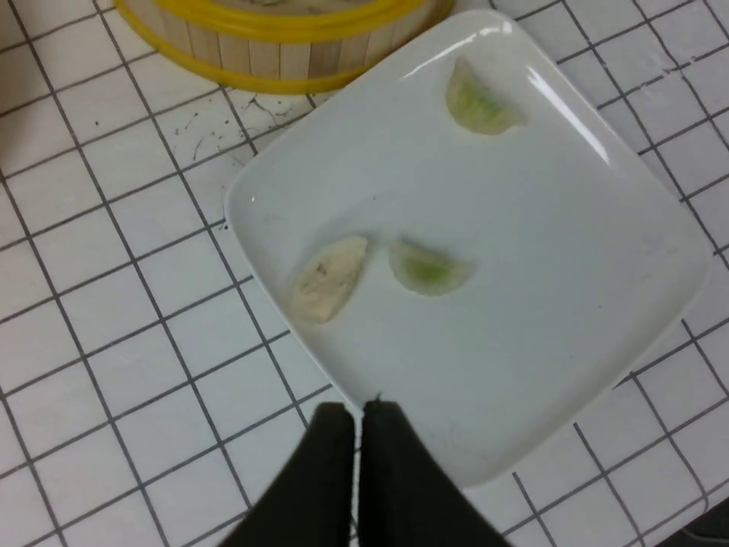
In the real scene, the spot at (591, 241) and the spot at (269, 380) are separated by 22 cm, point to point.
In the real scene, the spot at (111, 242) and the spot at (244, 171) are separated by 9 cm, point to point.
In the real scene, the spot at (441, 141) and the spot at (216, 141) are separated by 14 cm, point to point.
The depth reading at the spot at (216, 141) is 43 cm.
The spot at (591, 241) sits 44 cm from the camera.
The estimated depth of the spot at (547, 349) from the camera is 42 cm.
